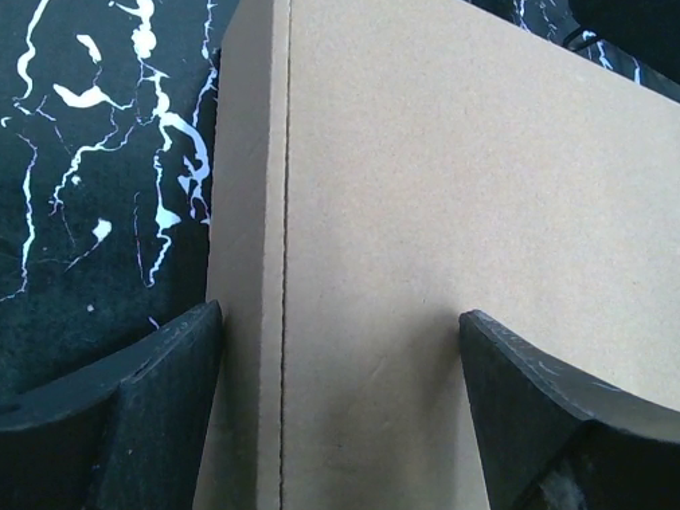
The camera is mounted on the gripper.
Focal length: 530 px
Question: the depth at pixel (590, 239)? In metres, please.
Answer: about 0.190 metres

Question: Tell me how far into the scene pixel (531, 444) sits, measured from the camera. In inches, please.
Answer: about 3.7 inches

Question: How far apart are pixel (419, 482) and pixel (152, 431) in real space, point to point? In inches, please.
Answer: about 2.7 inches

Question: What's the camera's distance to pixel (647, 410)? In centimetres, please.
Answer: about 8.1 centimetres

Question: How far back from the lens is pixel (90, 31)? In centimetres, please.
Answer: about 18.7 centimetres

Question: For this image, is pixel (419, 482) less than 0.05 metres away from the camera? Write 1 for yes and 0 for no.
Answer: 0

